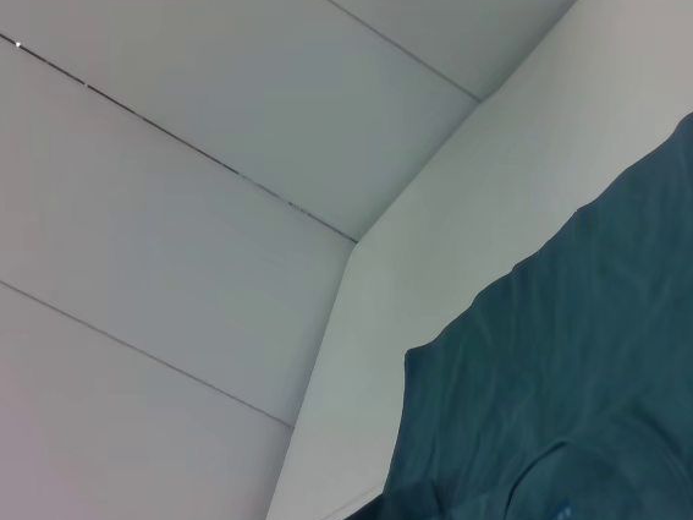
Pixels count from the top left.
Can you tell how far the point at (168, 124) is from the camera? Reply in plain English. 1.205 meters, roughly.
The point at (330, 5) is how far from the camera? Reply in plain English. Roughly 1.028 meters from the viewpoint.
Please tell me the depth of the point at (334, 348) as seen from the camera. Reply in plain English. 1.135 meters or so.
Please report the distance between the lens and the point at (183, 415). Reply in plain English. About 1.055 meters.
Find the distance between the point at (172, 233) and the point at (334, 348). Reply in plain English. Just about 0.314 meters.
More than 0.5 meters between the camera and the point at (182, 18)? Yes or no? Yes
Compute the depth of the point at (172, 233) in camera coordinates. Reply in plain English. About 1.175 meters.
